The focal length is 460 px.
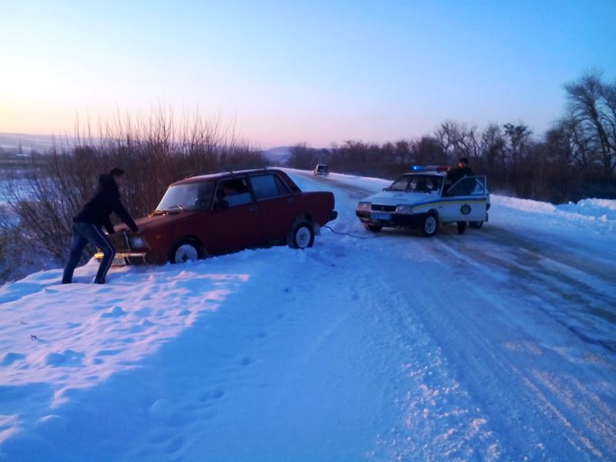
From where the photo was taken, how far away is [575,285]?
7.37 meters

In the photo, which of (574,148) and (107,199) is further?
(574,148)

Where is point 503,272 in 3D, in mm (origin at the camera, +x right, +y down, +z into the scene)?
(3508, 737, 8250)

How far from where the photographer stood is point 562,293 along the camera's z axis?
272 inches

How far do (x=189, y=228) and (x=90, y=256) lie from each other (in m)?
6.19

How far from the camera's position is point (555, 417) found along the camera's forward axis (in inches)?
142

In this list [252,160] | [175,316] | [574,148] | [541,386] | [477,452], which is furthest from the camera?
[574,148]

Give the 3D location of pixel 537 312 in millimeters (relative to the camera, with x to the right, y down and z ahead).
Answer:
(3023, 1068, 6062)

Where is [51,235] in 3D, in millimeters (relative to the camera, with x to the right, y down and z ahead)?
(-7208, 119, 12938)

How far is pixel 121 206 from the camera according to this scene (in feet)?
25.0

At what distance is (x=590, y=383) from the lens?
4.14m

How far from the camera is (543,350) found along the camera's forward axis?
15.9 feet

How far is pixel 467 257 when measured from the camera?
956 centimetres

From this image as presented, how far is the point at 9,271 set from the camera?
13109 mm

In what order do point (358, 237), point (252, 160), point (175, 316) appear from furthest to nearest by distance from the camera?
point (252, 160) → point (358, 237) → point (175, 316)

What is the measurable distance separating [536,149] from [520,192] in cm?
1621

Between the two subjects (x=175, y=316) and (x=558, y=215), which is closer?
(x=175, y=316)

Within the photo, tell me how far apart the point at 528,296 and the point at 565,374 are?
2.66 metres

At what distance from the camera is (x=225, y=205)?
877 cm

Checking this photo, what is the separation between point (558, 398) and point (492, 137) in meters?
60.8

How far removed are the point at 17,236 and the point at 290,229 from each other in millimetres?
8300

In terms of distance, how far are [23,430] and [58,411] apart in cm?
28

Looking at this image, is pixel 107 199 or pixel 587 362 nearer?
pixel 587 362
